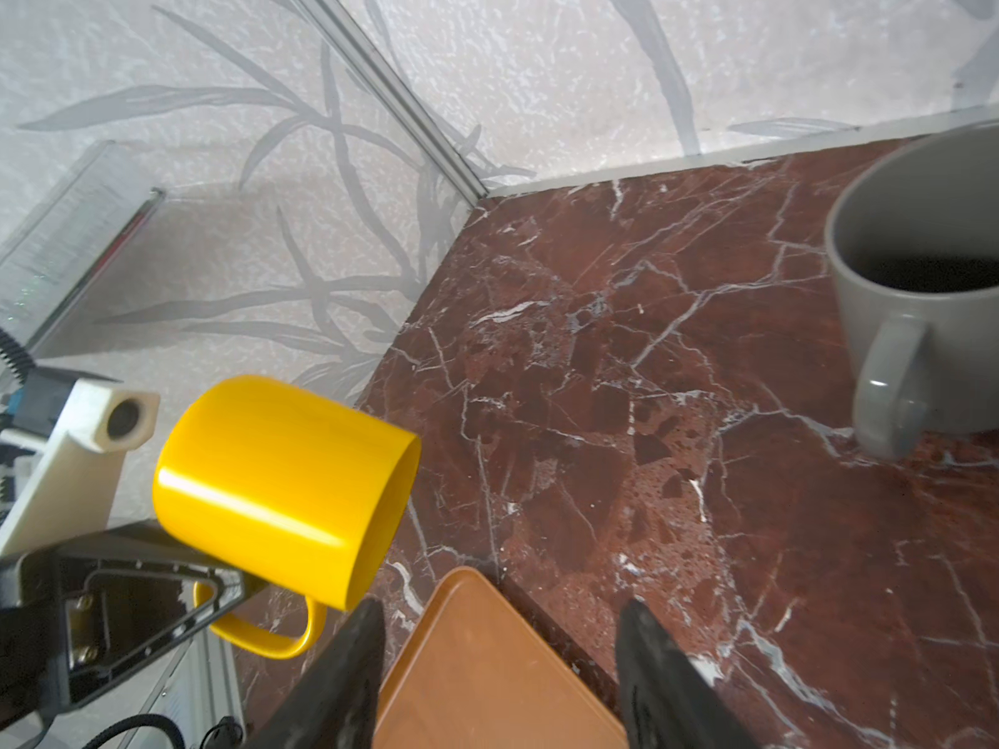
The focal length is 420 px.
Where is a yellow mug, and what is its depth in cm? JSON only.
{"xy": [286, 474], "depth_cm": 17.6}
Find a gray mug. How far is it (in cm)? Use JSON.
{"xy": [969, 229], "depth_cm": 18.8}
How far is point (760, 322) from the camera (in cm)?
30.5
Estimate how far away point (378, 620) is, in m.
0.087
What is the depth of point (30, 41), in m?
0.433
